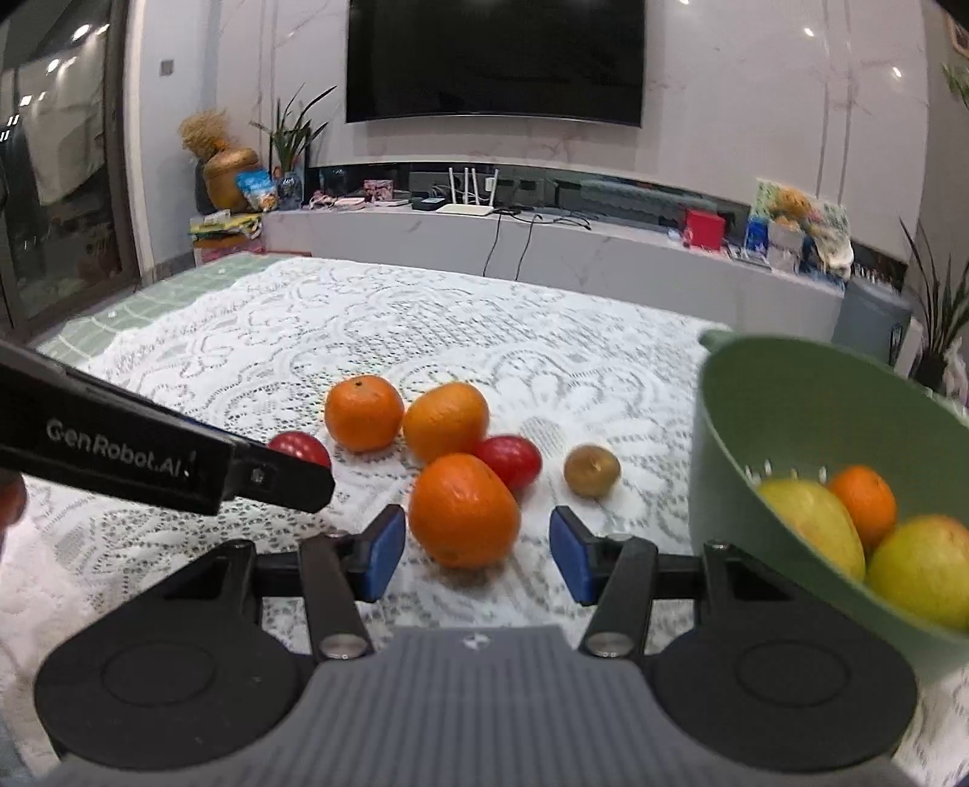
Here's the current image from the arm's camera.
What distance separates the orange seen at (462, 514) from the camera? (in m) 0.163
Not the length, the width: how wide is the brown kiwi seen at (593, 468)? (in m) 0.026
Distance between the brown kiwi seen at (593, 468) and the orange seen at (462, 514) please
(in m) 0.078
Give your best guess for how wide the orange seen at (462, 514) is. (in m) 0.040
